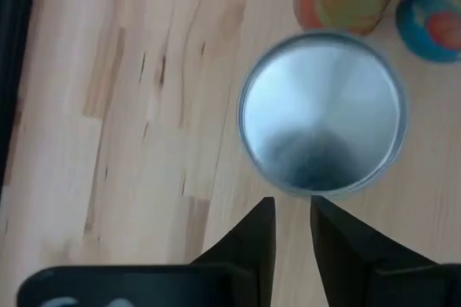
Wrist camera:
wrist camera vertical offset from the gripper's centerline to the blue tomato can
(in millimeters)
up by 72 mm
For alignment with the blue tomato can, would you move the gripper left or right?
right
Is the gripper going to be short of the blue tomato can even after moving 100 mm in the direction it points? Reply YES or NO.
NO
